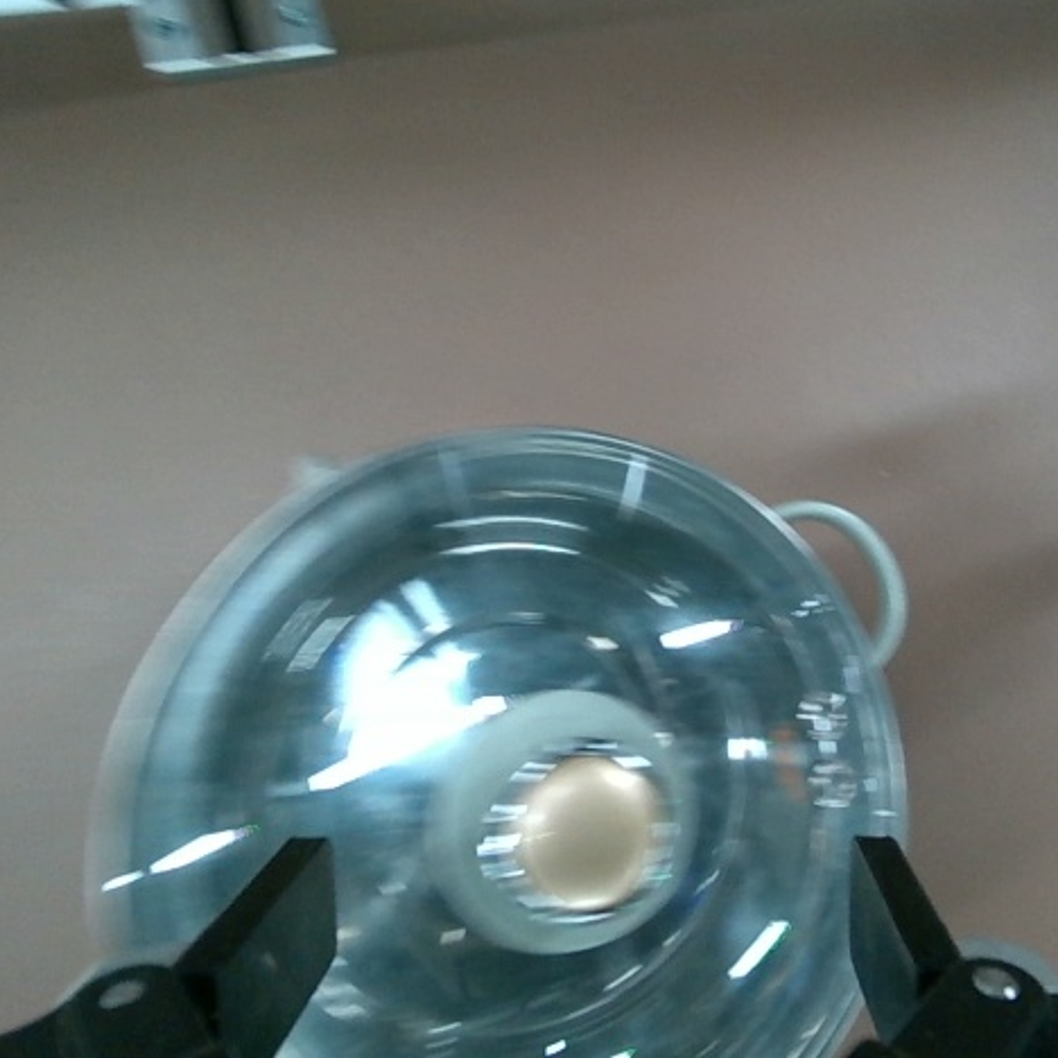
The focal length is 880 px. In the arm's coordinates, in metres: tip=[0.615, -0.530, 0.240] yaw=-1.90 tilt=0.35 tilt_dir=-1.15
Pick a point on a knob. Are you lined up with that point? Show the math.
Knob: pixel (588, 835)
Where the gripper would land: (558, 817)
Offset right in the picture ~ 0.007 m
Offset up in the picture ~ -0.005 m
Picture right, in the arm's axes = (cos(yaw), sin(yaw)) = (cos(-1.90), sin(-1.90)) = (-0.323, -0.946)
Picture up, in the arm's axes = (-sin(yaw), cos(yaw)) = (0.946, -0.323)
Move = offset right * picture right + offset up * picture up = 0.007 * (-0.323, -0.946) + (-0.005) * (0.946, -0.323) = (-0.007, -0.005) m
New position = tip + move = (0.615, -0.530) + (-0.007, -0.005) = (0.608, -0.535) m
Length of the move = sqrt((-0.007)**2 + (-0.005)**2) = 0.009 m
Lined up (within 0.02 m)? 0.009 < 0.02, so yes
